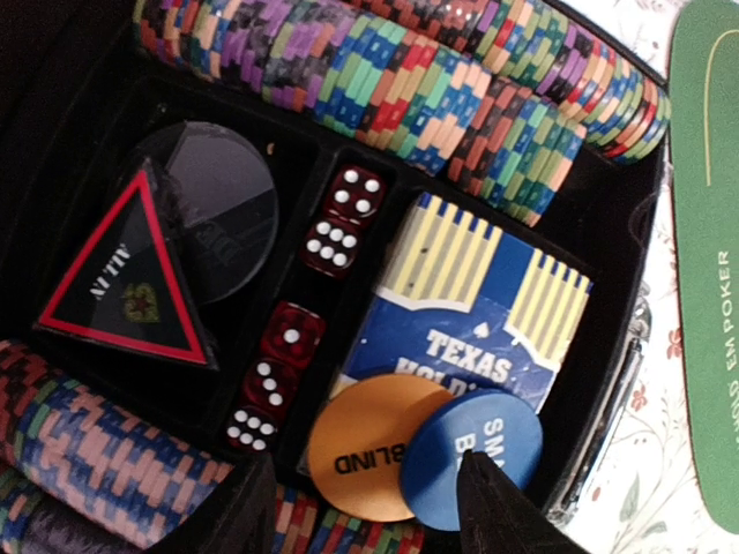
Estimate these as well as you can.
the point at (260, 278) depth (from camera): 11.9 cm
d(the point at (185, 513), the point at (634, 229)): 16.6 cm
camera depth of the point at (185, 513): 8.3 cm
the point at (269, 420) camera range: 10.8 cm
